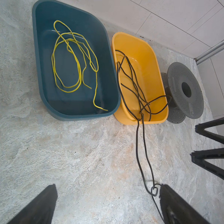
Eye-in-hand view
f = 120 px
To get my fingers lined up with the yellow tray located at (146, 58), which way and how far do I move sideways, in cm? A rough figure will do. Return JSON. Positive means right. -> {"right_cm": 14}
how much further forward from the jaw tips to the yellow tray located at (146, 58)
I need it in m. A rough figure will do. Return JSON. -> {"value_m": 0.41}
